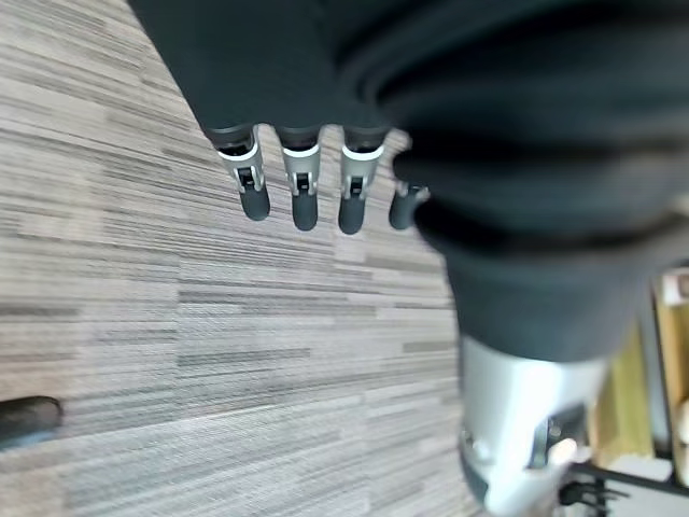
Of pixel (311,329) and pixel (143,289), the one with the larger depth is pixel (311,329).
The camera is separated from pixel (324,319) by 0.755m.
The distance from the camera to pixel (405,295) comes out to 0.915m.
Along the camera's viewing axis, pixel (287,199) is 0.719m out.
